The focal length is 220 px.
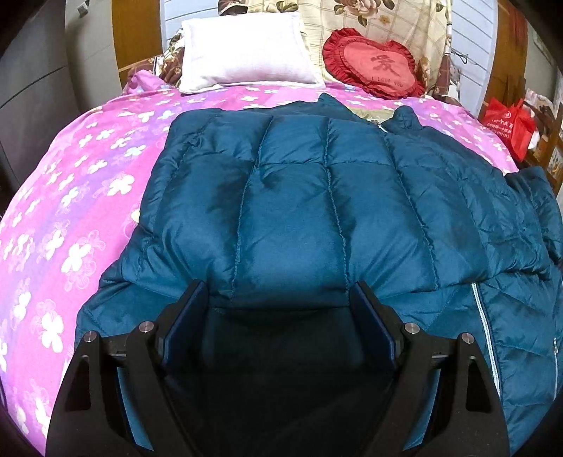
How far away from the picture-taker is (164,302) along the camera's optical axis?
0.105 metres

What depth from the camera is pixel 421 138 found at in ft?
0.752

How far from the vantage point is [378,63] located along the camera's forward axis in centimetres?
60.6

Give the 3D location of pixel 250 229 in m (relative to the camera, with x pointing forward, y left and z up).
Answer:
(0.125, 0.016, 0.001)

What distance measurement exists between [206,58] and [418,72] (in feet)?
2.881

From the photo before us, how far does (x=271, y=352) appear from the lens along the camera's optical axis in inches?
3.61

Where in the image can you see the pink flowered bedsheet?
(70, 197)

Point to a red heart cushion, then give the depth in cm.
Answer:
(373, 63), 61.0 cm

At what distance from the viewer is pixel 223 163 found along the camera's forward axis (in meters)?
0.156

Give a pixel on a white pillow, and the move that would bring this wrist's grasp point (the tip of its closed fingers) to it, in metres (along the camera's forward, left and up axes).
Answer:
(246,49), offset (0.338, 0.094, 0.567)

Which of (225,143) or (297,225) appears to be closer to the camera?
(297,225)

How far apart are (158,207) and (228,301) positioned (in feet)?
0.253

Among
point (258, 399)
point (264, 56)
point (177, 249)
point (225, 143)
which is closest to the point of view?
point (258, 399)

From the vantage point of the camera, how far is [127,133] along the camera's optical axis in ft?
1.039

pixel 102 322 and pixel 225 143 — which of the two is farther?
pixel 225 143

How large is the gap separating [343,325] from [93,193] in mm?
306

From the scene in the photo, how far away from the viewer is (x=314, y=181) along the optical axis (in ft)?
0.499

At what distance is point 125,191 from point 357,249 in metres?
0.242

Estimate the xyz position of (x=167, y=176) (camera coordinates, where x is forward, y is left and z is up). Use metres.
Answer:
(0.145, 0.084, 0.040)

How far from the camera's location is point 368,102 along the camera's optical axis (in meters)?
0.449
